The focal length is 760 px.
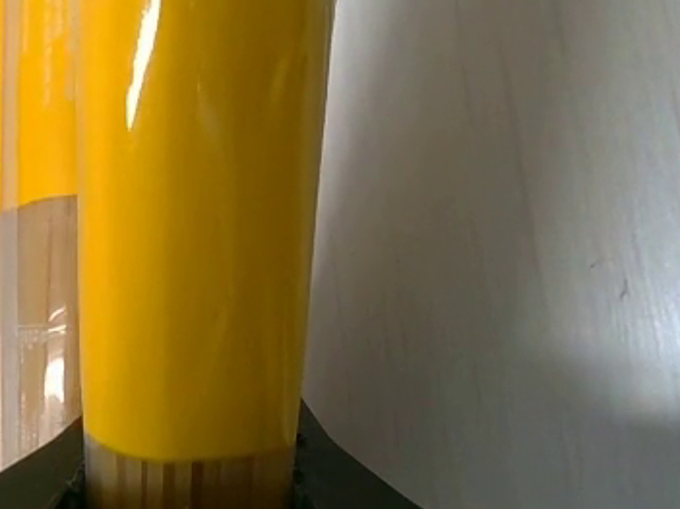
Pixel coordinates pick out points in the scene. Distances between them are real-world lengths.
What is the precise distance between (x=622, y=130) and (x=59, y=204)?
135 millimetres

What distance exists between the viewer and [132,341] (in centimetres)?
7.8

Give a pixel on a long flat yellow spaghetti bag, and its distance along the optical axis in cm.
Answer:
[194, 151], 7.6 cm

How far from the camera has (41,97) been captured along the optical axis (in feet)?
0.659

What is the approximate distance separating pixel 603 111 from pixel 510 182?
2.0 cm

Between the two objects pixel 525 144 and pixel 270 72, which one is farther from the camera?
pixel 525 144

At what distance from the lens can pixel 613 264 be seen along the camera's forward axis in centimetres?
13.5

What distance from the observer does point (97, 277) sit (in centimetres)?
7.9

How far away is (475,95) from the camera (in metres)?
0.154

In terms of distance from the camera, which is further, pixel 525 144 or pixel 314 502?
pixel 525 144

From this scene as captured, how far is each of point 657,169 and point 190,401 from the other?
3.56 inches

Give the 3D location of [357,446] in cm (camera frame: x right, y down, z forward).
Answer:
(0.3, 4.1, 16.3)

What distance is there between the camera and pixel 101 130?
0.253ft

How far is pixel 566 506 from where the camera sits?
0.443ft

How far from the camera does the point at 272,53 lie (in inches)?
3.03

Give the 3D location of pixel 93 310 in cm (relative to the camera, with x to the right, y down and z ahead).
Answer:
(-2.7, 0.6, 8.0)

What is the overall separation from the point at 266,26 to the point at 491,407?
0.093 metres
